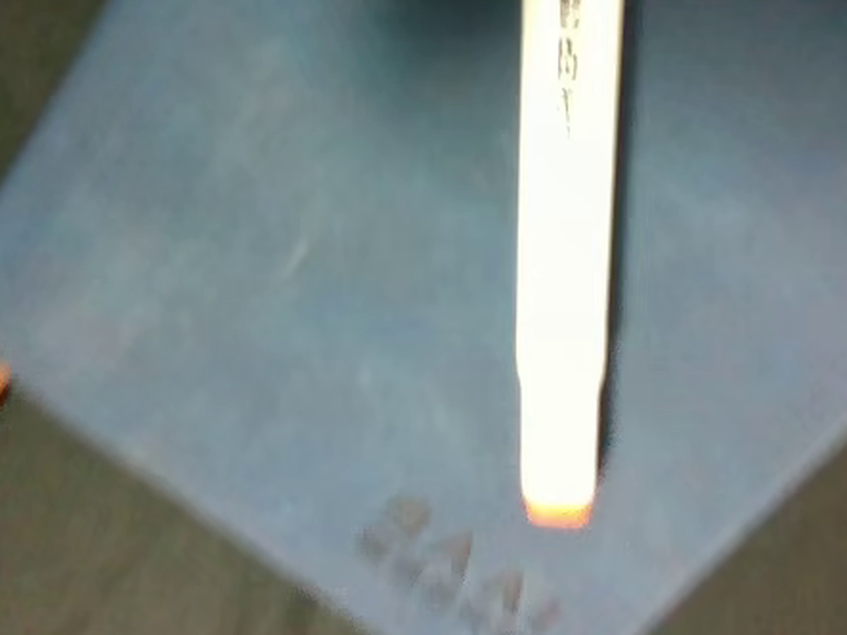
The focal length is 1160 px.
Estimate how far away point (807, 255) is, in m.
0.17
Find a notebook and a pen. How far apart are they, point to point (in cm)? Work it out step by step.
Notebook: pixel (259, 226), depth ~ 20.5 cm
Pen: pixel (572, 169), depth ~ 17.8 cm
Offset in the image plane ~ 5.3 cm
Depth offset = 20.5 - 17.8 = 2.7 cm
Straight-line distance = sqrt(offset in the image plane**2 + depth offset**2) = sqrt(5.3**2 + 2.7**2) = 5.9 cm
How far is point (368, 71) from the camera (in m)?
0.19
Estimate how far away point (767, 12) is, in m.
0.17
